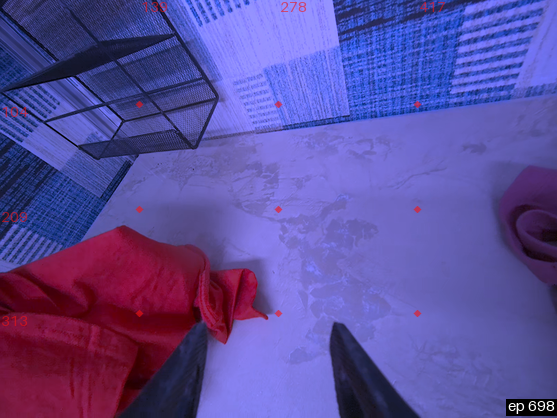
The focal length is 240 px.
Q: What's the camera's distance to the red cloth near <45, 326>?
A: Maybe 19.4 cm.
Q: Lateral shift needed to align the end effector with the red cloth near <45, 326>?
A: 18.1 cm to the left, roughly.
